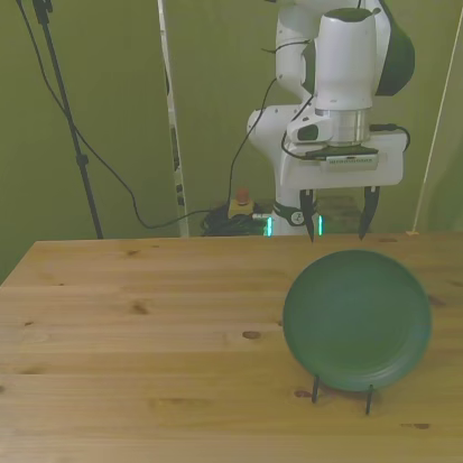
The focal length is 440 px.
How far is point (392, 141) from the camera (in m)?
0.677
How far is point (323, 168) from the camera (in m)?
0.699
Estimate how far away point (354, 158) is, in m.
0.693
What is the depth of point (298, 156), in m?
0.690
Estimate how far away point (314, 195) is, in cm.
72.8
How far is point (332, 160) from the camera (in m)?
0.696
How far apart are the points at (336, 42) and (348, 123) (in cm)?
11.0
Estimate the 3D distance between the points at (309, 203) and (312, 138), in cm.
11.4
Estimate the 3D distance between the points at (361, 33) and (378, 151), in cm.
17.4
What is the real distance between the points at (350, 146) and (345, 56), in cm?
12.7
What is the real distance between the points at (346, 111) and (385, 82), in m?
0.111
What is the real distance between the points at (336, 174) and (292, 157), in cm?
7.9
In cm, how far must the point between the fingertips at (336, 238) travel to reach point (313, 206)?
8.0
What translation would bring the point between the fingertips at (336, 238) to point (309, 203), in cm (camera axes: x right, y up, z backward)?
-5.5, 5.6, 4.0
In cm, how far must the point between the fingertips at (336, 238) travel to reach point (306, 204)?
9.0
